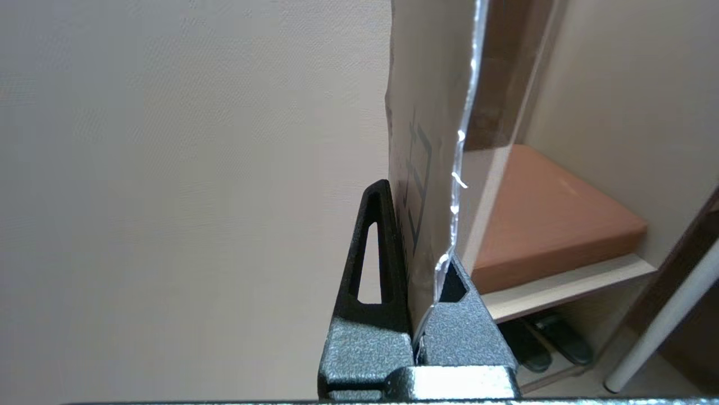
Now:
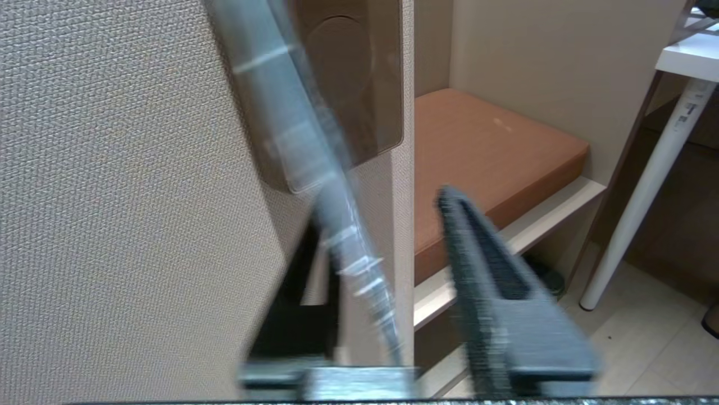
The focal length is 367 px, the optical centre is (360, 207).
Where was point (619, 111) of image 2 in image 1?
[684, 200]
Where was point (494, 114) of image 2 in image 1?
[561, 176]
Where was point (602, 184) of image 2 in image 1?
[653, 266]
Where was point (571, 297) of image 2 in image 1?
[597, 373]
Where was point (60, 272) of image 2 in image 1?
[305, 152]
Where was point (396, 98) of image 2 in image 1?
[516, 111]
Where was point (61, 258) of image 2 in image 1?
[309, 144]
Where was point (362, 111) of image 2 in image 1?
[494, 112]
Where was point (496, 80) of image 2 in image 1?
[571, 147]
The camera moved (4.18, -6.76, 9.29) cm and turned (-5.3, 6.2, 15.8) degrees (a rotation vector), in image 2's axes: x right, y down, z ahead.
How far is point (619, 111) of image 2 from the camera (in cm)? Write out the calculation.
In image 1: (684, 200)
Lens distortion: small
With the camera's turn undone = (684, 200) rotated by (5.3, -6.2, -15.8) degrees = (607, 91)
Disparity in y = 91 - 111 = -20 px
Pixels from centre = 91 - 207 = -116 px
Depth = (focal length × move down - pixels from centre × move ahead) / disparity = (367 × (-6.76) - (-116) × 9.29) / (-20) = (-2480.92 - (-1077.64)) / (-20) = -1403.28 / (-20) = 70.2 cm
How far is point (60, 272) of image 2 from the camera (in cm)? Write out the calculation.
In image 1: (305, 152)
Lens distortion: small
With the camera's turn undone = (305, 152) rotated by (5.3, -6.2, -15.8) degrees = (244, 139)
Disparity in x = 244 - 60 = 184 px
Pixels from centre = 244 - 360 = -116 px
Depth = (focal length × move right - pixels from centre × move ahead) / disparity = (367 × 4.18 - (-116) × 9.29) / 184 = (1534.06 - (-1077.64)) / 184 = 2611.7 / 184 = 14.2 cm
